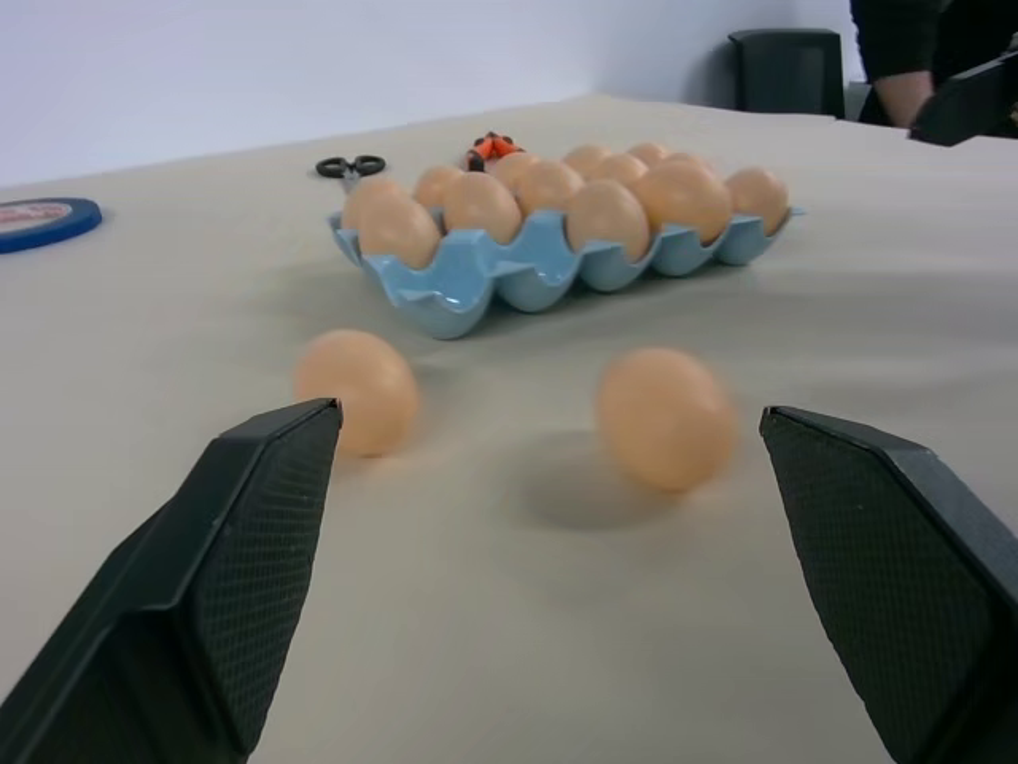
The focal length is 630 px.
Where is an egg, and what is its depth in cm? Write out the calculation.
Pixel: (602, 214)
Edge pixels: (567, 210), (647, 226)
Span in the image = √((647 - 567)² + (226 - 210)²) = 82 px
Physical span ≈ 4.1 cm
Depth = focal length · physical span / span in the image = 630 · 4.1 / 82 = 31.5 cm
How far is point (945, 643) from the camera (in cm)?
6.3
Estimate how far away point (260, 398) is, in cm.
25.2
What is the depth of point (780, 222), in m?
0.347
